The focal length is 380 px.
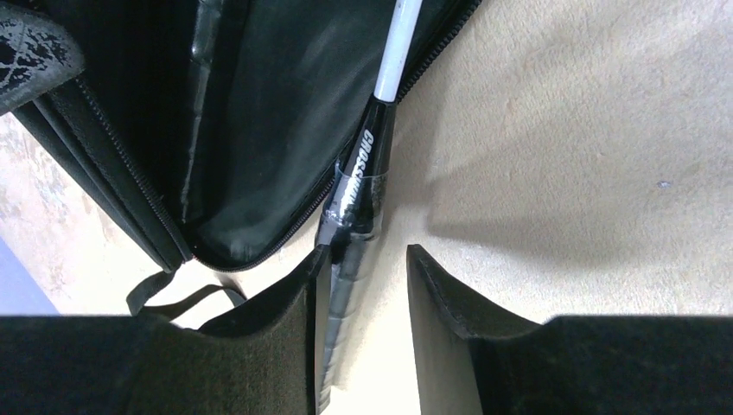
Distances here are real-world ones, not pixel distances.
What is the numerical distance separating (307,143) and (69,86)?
3.23 inches

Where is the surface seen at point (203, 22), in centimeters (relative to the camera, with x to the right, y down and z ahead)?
(-6.4, -7.2, 14.0)

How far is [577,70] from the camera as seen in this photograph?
0.361 ft

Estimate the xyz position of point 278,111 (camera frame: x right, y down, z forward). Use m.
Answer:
(-0.041, -0.044, 0.161)

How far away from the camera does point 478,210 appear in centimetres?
14.4

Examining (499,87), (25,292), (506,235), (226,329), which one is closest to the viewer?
(226,329)

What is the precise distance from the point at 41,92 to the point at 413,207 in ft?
0.397

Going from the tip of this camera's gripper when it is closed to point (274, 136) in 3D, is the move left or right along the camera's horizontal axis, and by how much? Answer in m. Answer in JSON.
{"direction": "left", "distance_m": 0.043}

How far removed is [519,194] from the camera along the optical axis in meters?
0.134

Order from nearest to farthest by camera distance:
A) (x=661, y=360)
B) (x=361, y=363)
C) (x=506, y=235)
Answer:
1. (x=661, y=360)
2. (x=506, y=235)
3. (x=361, y=363)

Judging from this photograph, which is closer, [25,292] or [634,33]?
[634,33]

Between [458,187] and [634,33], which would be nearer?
[634,33]

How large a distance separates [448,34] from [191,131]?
11.9 centimetres

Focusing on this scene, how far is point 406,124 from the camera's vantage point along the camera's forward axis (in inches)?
5.64

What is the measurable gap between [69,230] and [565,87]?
16.37 inches

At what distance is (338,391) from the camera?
0.809 ft

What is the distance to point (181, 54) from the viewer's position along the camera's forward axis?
151 millimetres

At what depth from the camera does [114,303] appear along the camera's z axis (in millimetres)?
372

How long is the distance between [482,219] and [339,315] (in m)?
0.079

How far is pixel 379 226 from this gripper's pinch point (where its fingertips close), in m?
0.011

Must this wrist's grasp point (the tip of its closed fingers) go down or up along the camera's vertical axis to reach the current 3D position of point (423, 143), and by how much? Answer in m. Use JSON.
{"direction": "up", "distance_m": 0.042}

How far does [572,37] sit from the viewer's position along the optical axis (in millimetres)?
107

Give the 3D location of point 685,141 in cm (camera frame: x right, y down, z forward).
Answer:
(8.8, -2.1, 10.5)

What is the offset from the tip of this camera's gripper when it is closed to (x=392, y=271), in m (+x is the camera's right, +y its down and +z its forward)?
(0.011, 0.012, 0.029)

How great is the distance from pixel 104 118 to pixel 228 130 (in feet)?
0.232

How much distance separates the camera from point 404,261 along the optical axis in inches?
6.80
